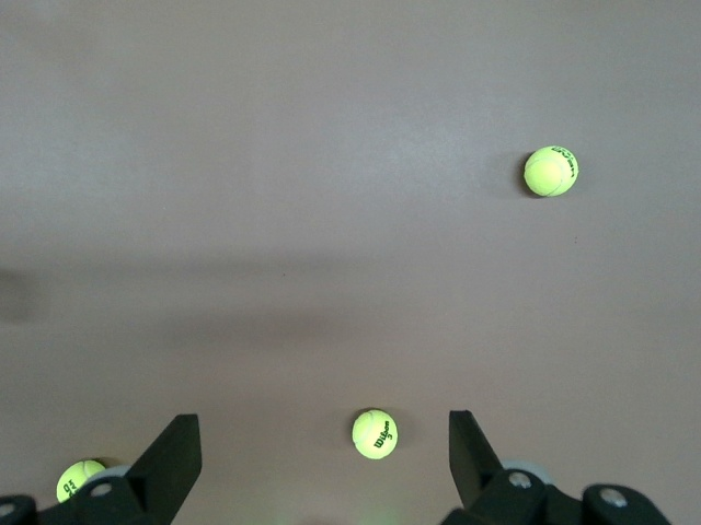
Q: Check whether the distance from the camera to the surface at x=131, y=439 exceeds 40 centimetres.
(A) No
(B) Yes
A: B
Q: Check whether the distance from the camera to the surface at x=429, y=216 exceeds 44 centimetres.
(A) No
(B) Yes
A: B
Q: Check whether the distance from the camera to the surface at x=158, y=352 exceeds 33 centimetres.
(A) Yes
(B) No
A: A
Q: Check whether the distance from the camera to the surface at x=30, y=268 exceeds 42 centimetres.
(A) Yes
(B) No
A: A
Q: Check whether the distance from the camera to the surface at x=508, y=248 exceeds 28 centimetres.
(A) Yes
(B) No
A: A
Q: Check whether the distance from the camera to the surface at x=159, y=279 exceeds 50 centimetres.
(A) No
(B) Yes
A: B
